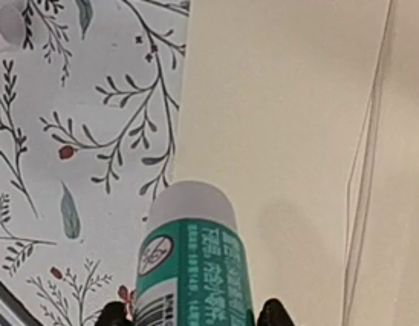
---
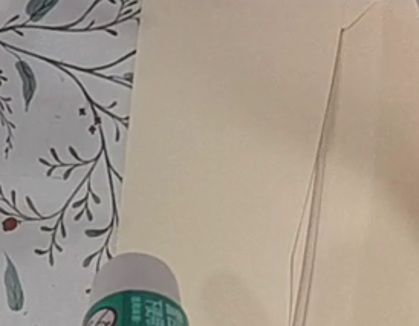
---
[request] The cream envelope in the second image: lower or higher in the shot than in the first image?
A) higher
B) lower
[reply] B) lower
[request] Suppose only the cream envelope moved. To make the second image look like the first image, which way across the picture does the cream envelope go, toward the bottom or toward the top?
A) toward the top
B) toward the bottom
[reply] A) toward the top
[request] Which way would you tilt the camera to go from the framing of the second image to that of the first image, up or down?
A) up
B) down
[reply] B) down
